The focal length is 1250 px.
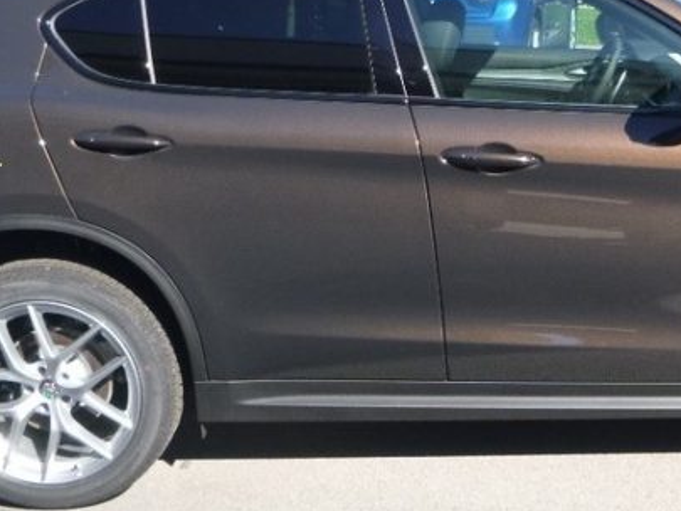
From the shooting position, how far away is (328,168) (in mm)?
3754

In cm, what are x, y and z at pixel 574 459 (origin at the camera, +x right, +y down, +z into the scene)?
(79, 69, 421)

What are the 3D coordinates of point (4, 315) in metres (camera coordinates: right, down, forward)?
(-1.03, 0.18, 3.97)

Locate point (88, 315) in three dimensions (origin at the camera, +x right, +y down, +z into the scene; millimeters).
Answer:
(-769, 179, 3933)

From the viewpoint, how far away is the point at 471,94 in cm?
380

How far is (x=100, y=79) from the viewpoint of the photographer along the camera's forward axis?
3.91 meters

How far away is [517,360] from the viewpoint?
12.6ft

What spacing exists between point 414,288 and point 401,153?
416mm

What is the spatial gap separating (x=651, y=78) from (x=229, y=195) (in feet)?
4.42

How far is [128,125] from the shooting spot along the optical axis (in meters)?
3.83

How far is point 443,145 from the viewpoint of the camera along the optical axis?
370cm

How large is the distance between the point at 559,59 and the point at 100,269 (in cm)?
159

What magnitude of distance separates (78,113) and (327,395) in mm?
1158

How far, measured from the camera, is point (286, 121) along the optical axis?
12.4ft

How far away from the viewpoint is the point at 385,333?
3.86 meters

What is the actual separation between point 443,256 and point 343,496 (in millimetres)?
870

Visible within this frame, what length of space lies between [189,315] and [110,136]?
23.4 inches

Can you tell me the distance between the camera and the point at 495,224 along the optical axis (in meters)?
3.72
